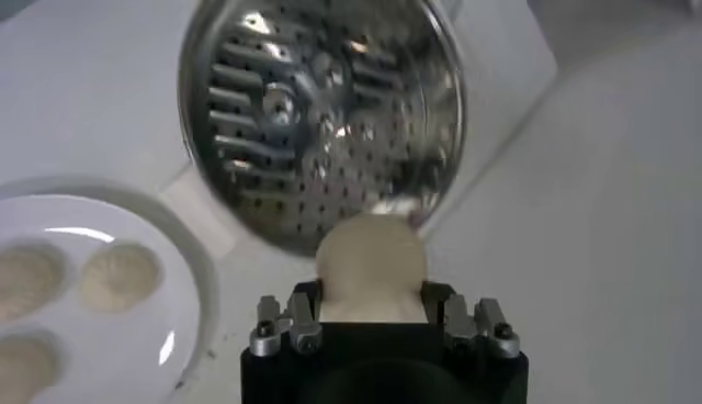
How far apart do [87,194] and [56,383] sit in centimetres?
24.3

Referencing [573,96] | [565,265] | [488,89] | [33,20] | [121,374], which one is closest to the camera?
[33,20]

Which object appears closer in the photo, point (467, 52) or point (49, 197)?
point (49, 197)

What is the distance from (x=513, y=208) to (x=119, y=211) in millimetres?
637

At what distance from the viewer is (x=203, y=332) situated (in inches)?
20.43

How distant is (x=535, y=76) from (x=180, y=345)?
78.0cm

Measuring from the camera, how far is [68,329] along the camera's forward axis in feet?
1.48

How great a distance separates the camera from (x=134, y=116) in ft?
1.49

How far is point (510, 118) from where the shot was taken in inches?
27.35

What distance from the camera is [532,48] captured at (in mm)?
694

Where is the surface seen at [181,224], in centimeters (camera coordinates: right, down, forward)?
(-23.7, 2.9, 48.9)

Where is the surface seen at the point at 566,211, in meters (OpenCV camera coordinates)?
(0.365, 0.013, 0.617)

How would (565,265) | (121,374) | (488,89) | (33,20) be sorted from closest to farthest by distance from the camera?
(33,20) → (121,374) → (565,265) → (488,89)

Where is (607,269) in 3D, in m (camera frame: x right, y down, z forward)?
(0.416, 0.109, 0.588)

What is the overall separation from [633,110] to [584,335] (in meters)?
0.47

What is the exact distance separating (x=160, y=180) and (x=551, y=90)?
2.408 feet

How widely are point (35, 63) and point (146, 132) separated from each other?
131mm

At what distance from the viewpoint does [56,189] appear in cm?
43.0

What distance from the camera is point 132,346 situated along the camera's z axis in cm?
47.5

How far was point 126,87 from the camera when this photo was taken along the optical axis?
44.8 cm

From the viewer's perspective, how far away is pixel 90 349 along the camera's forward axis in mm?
461

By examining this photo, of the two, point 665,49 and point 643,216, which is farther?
point 665,49

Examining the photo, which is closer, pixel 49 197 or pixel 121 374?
pixel 49 197
